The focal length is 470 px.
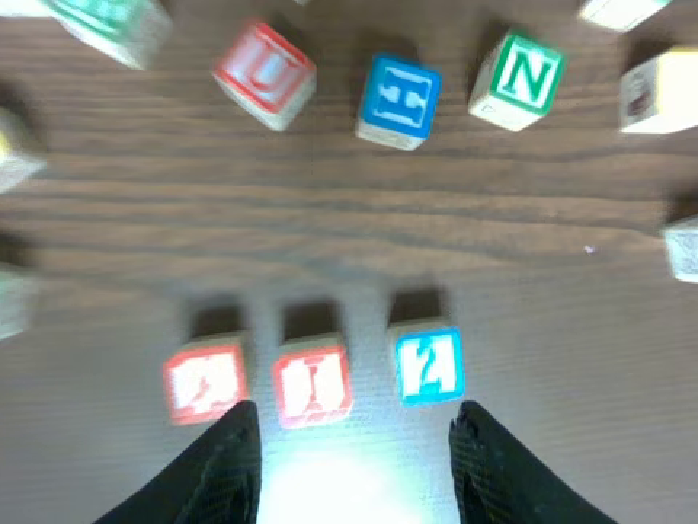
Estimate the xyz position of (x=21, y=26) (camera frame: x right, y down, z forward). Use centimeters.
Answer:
(-15.5, -11.1, 22.2)

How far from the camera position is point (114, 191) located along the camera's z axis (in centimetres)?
22.9

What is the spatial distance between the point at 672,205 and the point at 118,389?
11.89 inches

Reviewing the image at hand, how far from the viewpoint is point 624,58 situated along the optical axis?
242 mm

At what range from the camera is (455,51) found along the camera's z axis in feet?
0.776

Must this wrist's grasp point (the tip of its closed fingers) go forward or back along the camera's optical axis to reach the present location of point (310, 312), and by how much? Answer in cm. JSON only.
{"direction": "forward", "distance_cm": 14.3}

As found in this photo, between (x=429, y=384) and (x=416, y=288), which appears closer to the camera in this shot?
(x=429, y=384)

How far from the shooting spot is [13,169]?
8.37 inches

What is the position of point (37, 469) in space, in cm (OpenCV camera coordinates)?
(-15.5, 10.3, 23.3)

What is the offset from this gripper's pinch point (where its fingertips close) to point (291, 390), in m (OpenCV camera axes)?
(-0.025, 0.023, 0.114)

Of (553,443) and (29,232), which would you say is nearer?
(29,232)

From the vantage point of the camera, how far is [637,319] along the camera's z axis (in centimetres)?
25.0

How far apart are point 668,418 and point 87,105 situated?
13.45 inches

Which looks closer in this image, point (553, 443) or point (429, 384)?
point (429, 384)

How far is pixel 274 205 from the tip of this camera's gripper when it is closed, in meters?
0.157

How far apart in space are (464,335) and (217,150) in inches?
6.12

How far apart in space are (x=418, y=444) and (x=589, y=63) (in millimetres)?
217

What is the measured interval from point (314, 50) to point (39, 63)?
13.1cm

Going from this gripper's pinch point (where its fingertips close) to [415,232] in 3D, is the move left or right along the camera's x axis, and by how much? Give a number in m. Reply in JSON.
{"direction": "right", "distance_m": 0.034}

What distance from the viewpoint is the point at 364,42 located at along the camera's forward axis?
233 mm

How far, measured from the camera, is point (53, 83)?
0.224 meters

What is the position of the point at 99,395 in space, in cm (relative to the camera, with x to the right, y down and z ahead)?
(-12.4, 6.6, 23.4)

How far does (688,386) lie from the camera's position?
254mm

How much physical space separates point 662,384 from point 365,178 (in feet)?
0.643

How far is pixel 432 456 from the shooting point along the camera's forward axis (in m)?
0.247
